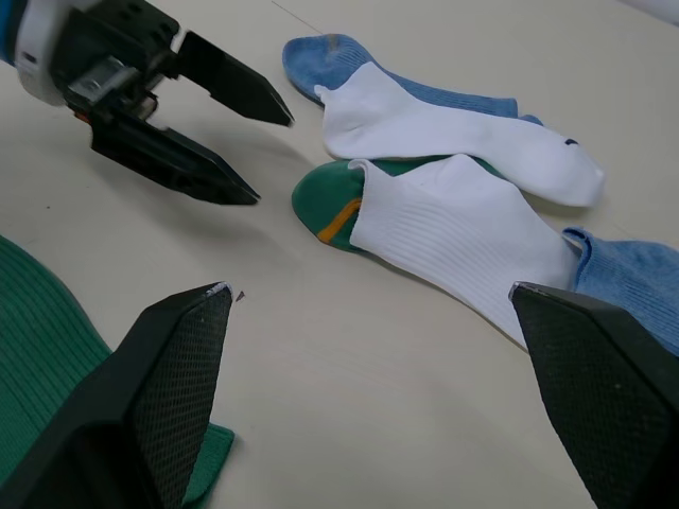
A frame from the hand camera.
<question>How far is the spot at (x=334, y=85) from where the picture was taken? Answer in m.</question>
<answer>about 0.313 meters</answer>
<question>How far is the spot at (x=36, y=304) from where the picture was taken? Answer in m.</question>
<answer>about 0.189 meters</answer>
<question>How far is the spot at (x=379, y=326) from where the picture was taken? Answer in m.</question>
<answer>about 0.208 meters</answer>
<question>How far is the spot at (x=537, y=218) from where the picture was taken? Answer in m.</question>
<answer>about 0.241 meters</answer>
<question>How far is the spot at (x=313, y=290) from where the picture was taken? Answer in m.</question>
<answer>about 0.214 meters</answer>
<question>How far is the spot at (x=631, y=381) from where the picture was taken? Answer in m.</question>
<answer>about 0.062 meters</answer>
